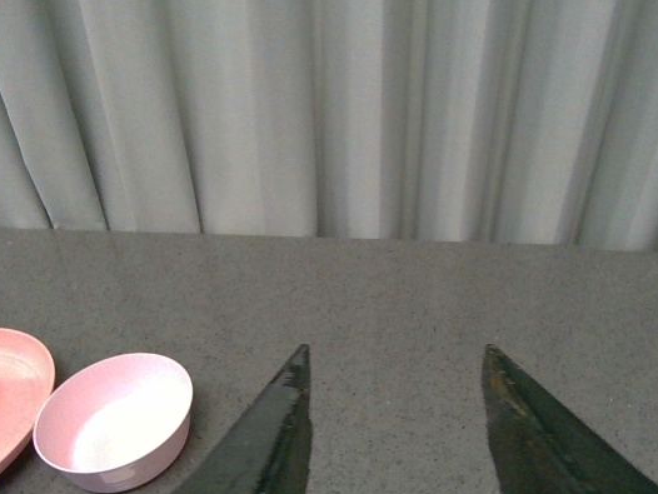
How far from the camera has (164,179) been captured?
69.2cm

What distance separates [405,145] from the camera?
2.245ft

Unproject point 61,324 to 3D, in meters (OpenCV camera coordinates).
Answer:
(-0.301, 0.088, 0.570)

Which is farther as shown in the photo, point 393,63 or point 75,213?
point 75,213

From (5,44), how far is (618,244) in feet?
2.756

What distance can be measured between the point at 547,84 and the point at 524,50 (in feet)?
0.168

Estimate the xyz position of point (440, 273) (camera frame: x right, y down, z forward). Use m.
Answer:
(0.144, 0.034, 0.636)

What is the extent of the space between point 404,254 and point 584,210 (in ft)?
0.928

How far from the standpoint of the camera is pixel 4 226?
2.524 ft

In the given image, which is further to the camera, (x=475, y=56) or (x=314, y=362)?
(x=475, y=56)

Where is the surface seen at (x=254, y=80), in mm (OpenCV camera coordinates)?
(-90, -202, 607)

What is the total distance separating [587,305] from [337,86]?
403 millimetres

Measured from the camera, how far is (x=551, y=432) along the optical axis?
0.241 ft

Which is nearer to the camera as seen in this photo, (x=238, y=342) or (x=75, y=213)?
(x=238, y=342)

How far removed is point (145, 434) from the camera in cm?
42.8

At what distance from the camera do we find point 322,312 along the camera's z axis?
57.1 centimetres

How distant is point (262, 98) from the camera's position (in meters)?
0.619

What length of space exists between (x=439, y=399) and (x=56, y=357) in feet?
1.284

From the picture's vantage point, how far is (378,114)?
62.9 cm

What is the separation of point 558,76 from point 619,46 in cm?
8.0

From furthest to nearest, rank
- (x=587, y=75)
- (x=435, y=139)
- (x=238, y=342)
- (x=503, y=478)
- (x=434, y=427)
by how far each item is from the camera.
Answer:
(x=435, y=139) → (x=587, y=75) → (x=238, y=342) → (x=434, y=427) → (x=503, y=478)

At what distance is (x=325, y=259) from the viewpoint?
2.187ft

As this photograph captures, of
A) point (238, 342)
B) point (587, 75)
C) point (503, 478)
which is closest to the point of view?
point (503, 478)
